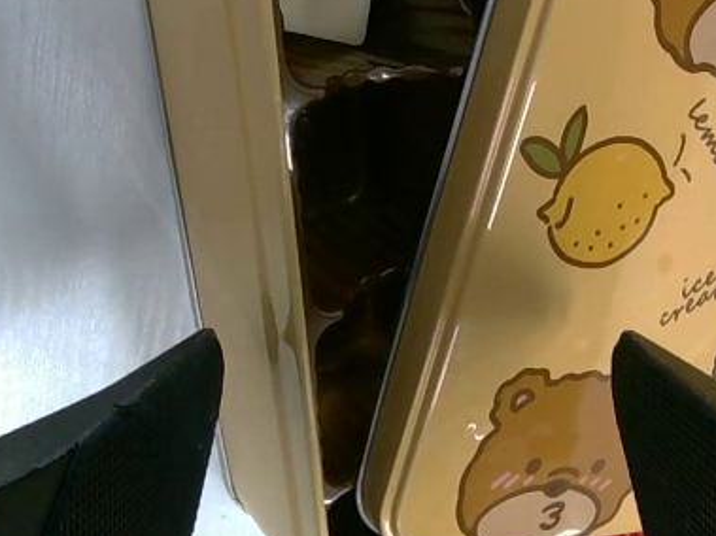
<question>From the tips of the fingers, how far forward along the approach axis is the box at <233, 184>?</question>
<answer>19 millimeters</answer>
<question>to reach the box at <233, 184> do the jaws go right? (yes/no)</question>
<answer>No</answer>
